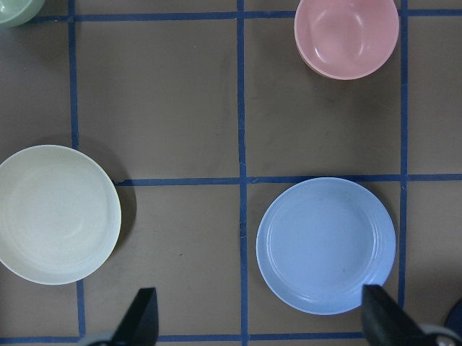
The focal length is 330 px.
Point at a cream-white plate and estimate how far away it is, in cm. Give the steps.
Location: (58, 213)
Edge pixels: (60, 145), (60, 284)
Apparent size = 284 - 145 = 139 px
Physical size ≈ 20.0 cm
Depth = focal length × physical size / apparent size = 330 × 20.0 / 139 = 47.5 cm
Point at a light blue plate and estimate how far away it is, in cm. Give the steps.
Location: (326, 244)
Edge pixels: (273, 292), (377, 198)
Apparent size = √((377 - 273)² + (292 - 198)²) = 140 px
Physical size ≈ 20.3 cm
Depth = focal length × physical size / apparent size = 330 × 20.3 / 140 = 47.9 cm
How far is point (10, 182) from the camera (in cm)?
48.2
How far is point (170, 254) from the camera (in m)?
0.501
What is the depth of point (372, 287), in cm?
14.1
